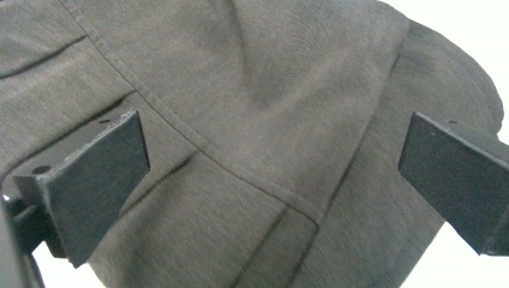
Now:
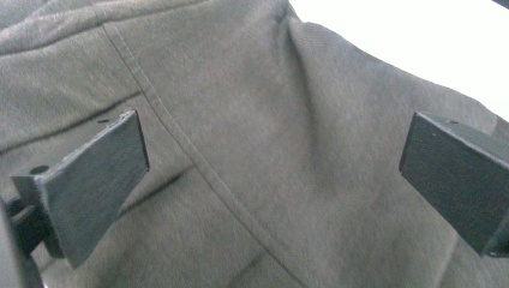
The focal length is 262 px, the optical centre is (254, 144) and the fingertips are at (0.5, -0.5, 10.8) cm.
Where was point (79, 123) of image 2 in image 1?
[31, 65]
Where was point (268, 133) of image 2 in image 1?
[206, 63]
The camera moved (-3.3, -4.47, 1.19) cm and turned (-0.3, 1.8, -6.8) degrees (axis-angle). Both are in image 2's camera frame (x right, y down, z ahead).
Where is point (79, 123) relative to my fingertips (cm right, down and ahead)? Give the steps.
Same point in image 1: (31, 65)
Lens distortion: small
With the camera's turn undone = (31, 65) rotated by (0.3, -1.8, 6.8) degrees = (27, 34)
Parallax in y = 34 - 123 = -89 px
Pixels from centre = 34 - 144 = -110 px
Depth = (focal length · move down - pixels from centre · move ahead) / parallax = (262 · (-4.47) - (-110) · 1.19) / (-89) = (-1171.14 - (-130.9)) / (-89) = -1040.24 / (-89) = 11.7 cm
Right of the camera = (x - centre x) · depth / focal length = (79 - 254) · 11.7 / 262 = -7.8 cm
Down from the camera = (y - centre y) · depth / focal length = (123 - 144) · 11.7 / 262 = -0.9 cm
From the fingertips = (right, down, depth) - fingertips = (-7.8, -0.9, 11.7) - (0.5, -0.5, 10.8) = (-8.3, -0.4, 0.9) cm
Between the fingers? no
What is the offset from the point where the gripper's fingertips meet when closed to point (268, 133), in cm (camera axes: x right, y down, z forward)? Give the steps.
Same point in image 1: (206, 63)
Lens distortion: small
With the camera's turn undone = (206, 63) rotated by (0.3, -1.8, 6.8) degrees = (207, 55)
Parallax in y = 55 - 133 = -78 px
Pixels from centre = 55 - 144 = -89 px
Depth = (focal length · move down - pixels from centre · move ahead) / parallax = (262 · (-4.47) - (-89) · 1.19) / (-78) = (-1171.14 - (-105.91)) / (-78) = -1065.23 / (-78) = 13.7 cm
Right of the camera = (x - centre x) · depth / focal length = (268 - 254) · 13.7 / 262 = 0.7 cm
Down from the camera = (y - centre y) · depth / focal length = (133 - 144) · 13.7 / 262 = -0.6 cm
From the fingertips = (right, down, depth) - fingertips = (0.7, -0.6, 13.7) - (0.5, -0.5, 10.8) = (0.2, -0.1, 2.9) cm
Between the fingers? no
